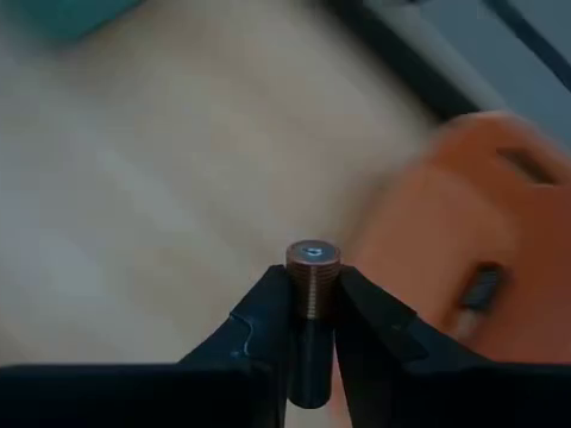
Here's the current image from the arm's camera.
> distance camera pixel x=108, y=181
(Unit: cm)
19.8
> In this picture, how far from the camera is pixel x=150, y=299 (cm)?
19.7
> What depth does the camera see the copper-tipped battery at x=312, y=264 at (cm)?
9.2
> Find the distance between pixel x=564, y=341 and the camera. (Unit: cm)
17.8
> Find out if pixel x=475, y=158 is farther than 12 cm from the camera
yes
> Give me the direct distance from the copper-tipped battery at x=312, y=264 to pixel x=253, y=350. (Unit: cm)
3.5
